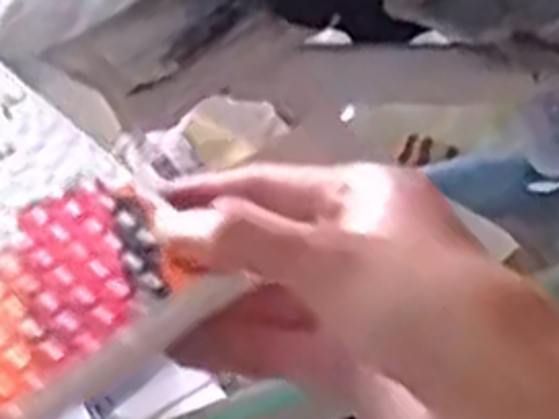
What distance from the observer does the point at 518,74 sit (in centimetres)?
52.3

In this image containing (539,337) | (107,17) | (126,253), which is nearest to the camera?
(539,337)

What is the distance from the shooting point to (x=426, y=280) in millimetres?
306

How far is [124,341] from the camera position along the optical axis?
0.33 m

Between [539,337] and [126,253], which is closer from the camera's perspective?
[539,337]

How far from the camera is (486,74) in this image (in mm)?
526

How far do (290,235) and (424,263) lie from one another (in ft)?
0.11

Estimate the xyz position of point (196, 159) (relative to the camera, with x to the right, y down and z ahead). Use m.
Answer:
(-0.046, -0.028, 0.721)

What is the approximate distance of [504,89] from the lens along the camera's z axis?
531mm

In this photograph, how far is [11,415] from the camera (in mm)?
314

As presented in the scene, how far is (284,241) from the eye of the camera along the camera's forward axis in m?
0.32

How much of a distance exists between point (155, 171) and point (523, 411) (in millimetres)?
454

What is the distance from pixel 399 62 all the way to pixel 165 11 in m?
0.10

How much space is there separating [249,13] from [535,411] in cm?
26.3

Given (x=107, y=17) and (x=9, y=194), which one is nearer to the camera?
(x=9, y=194)

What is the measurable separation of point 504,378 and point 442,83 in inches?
10.06

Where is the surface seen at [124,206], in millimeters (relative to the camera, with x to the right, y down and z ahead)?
(-42, -1, 355)

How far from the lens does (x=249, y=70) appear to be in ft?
1.73

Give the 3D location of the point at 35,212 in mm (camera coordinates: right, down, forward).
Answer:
(-67, 1, 357)

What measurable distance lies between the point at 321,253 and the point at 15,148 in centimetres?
11.2

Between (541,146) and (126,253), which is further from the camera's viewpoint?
(541,146)

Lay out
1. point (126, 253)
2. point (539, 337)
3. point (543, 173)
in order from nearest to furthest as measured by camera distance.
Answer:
point (539, 337), point (126, 253), point (543, 173)

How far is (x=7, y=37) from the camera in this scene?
1.702 feet
